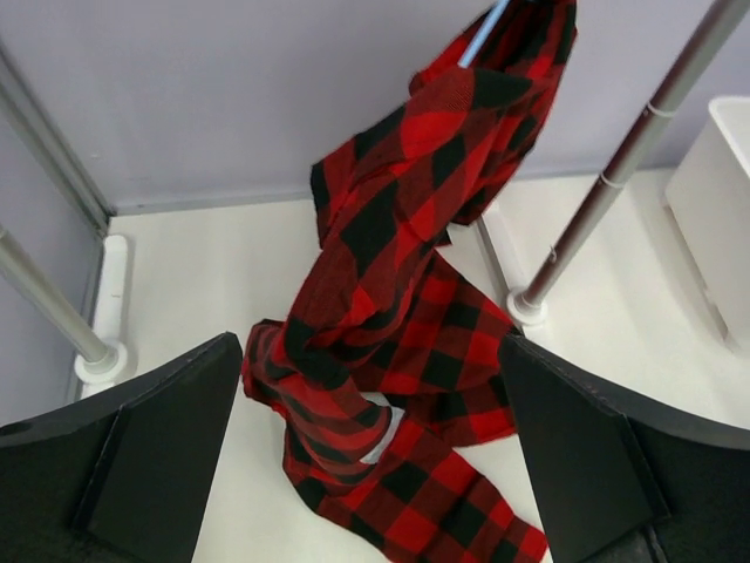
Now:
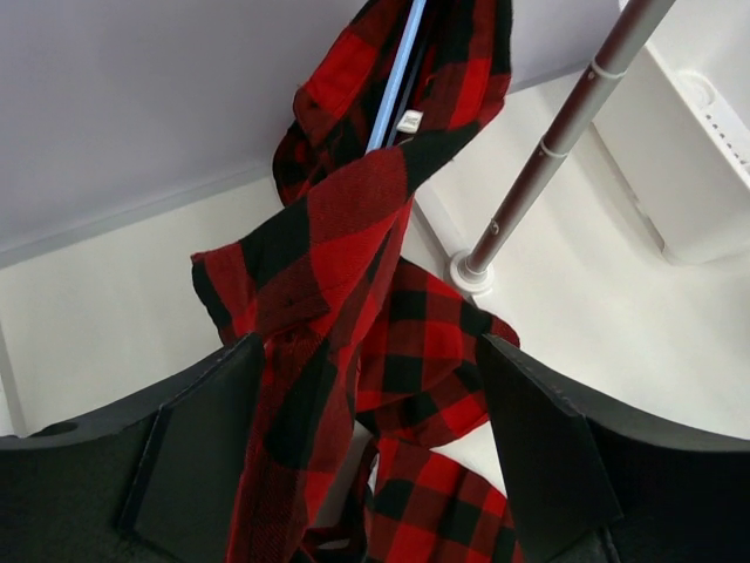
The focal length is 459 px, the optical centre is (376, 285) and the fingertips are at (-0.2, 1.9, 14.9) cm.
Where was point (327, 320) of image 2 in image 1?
[401, 167]
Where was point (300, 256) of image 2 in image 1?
[394, 130]
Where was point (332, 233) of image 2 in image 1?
[418, 113]
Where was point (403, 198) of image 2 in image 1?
[470, 104]
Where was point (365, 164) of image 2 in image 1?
[445, 71]
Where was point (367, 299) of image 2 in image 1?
[428, 202]
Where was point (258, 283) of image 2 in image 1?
[359, 158]
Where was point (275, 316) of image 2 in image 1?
[365, 168]
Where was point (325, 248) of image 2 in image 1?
[411, 120]
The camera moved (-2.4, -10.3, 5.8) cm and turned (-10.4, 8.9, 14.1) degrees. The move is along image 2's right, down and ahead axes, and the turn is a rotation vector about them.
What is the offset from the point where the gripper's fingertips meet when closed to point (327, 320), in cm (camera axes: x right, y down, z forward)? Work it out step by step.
Match in image 1: (401, 167)
Lens distortion: small
Without the rotation = (401, 167) rotated by (10.4, -8.9, -14.1) degrees = (287, 78)
Shift in y = 78 − 320 = -242 px
Pixels from centre = 78 − 285 = -207 px
Depth = (focal length × move down − pixels from centre × move ahead) / shift = (459 × (-10.3) − (-207) × 5.8) / (-242) = (-4727.7 − (-1200.6)) / (-242) = -3527.1 / (-242) = 14.6 cm
Right of the camera = (x − centre x) × depth / focal length = (327 − 376) × 14.6 / 459 = -1.6 cm
Down from the camera = (y − centre y) × depth / focal length = (320 − 285) × 14.6 / 459 = 1.1 cm
Offset = (right, down, depth) − fingertips = (-1.6, 1.1, 14.6) − (-0.2, 1.9, 14.9) = (-1.4, -0.8, -0.3) cm
Between the fingers? yes
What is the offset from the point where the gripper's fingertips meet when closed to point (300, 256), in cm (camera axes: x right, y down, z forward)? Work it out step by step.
Match in image 1: (394, 130)
Lens distortion: small
Without the rotation = (394, 130) rotated by (10.4, -8.9, -14.1) degrees = (268, 37)
Shift in y = 37 − 256 = -219 px
Pixels from centre = 37 − 285 = -248 px
Depth = (focal length × move down − pixels from centre × move ahead) / shift = (459 × (-10.3) − (-248) × 5.8) / (-219) = (-4727.7 − (-1438.4)) / (-219) = -3289.3 / (-219) = 15.0 cm
Right of the camera = (x − centre x) × depth / focal length = (300 − 376) × 15.0 / 459 = -2.5 cm
Down from the camera = (y − centre y) × depth / focal length = (256 − 285) × 15.0 / 459 = -0.9 cm
Offset = (right, down, depth) − fingertips = (-2.5, -0.9, 15.0) − (-0.2, 1.9, 14.9) = (-2.3, -2.8, 0.1) cm
Between the fingers? no
